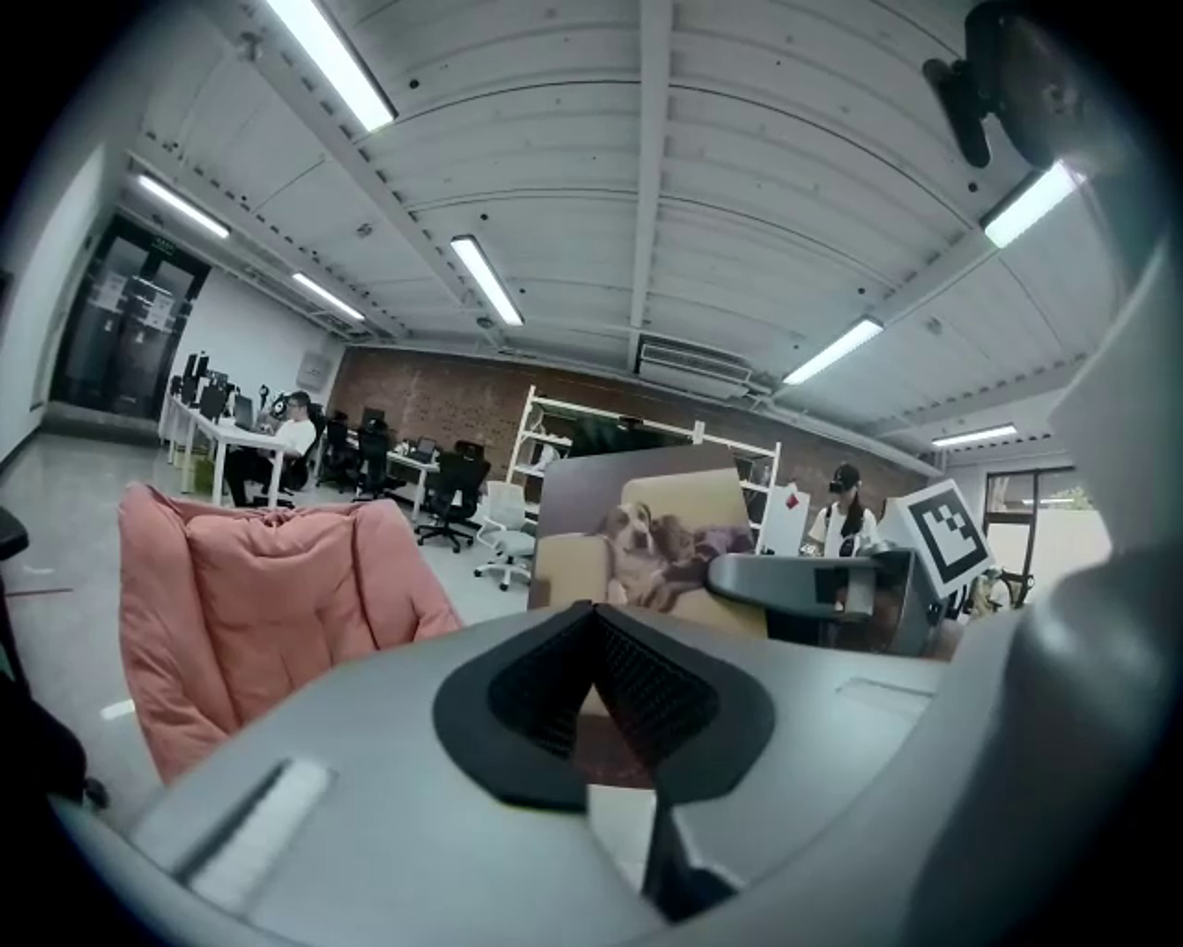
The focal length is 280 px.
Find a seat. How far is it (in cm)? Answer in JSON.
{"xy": [507, 541], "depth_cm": 227.8}
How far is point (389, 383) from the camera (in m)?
4.199
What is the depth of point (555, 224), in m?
1.787
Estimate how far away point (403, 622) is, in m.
0.531
